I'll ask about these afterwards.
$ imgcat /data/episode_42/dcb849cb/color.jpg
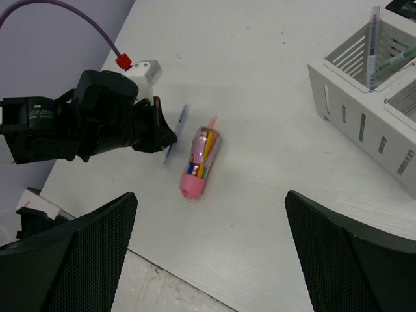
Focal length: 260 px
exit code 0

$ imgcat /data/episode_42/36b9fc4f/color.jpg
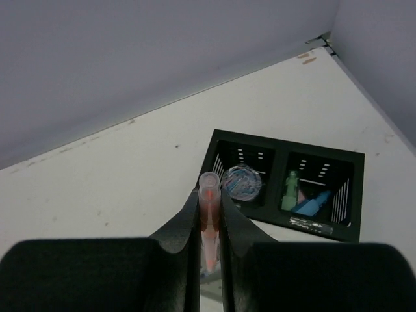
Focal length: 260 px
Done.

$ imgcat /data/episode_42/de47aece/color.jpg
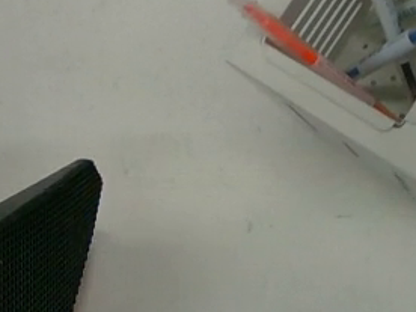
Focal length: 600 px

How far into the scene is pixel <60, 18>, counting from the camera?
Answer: That's 48.2 cm.
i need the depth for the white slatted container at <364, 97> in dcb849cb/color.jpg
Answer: It's roughly 27.6 cm from the lens.
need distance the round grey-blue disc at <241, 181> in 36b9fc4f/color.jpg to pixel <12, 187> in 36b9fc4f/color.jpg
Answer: I get 48.2 cm.
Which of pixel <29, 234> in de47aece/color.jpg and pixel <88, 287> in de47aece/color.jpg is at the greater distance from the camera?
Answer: The farther one is pixel <88, 287> in de47aece/color.jpg.
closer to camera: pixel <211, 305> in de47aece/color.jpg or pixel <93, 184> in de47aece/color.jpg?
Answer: Pixel <93, 184> in de47aece/color.jpg is closer.
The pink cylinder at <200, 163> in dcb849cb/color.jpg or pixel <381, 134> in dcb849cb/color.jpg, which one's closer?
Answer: Pixel <381, 134> in dcb849cb/color.jpg is closest.
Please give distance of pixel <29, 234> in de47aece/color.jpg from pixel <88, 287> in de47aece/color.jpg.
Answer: Around 33.5 cm, point to point.
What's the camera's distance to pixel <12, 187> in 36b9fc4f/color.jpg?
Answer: Approximately 52.1 cm.
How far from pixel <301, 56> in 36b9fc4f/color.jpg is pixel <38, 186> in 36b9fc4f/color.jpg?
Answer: Just about 61.5 cm.
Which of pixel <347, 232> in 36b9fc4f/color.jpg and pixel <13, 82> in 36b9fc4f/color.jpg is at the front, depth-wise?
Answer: Pixel <347, 232> in 36b9fc4f/color.jpg, by the look of it.
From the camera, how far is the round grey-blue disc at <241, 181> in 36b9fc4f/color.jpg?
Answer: The camera is 36.7 cm from the round grey-blue disc at <241, 181> in 36b9fc4f/color.jpg.
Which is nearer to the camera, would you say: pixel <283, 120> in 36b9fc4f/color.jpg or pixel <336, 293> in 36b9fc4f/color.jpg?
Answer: Pixel <336, 293> in 36b9fc4f/color.jpg sits closer.
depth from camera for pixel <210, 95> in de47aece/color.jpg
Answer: Depth: 42.1 cm.
